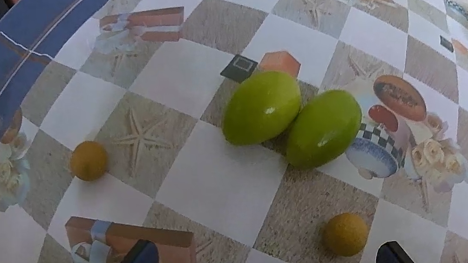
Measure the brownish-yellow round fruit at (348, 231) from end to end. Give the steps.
Physical size: about 2.5 cm
Endpoints: (330, 250), (362, 218)
Apparent size = sqrt((362 - 330)^2 + (250 - 218)^2) = 45 px
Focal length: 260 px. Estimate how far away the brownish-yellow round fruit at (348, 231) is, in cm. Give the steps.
Depth = focal length * physical size / apparent size = 260 * 2.5 / 45 = 14.4 cm
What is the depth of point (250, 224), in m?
0.154
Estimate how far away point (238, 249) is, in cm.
14.8
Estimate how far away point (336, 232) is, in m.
0.137
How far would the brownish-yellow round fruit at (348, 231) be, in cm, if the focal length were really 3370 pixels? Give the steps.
Depth = focal length * physical size / apparent size = 3370 * 2.5 / 45 = 187.2 cm
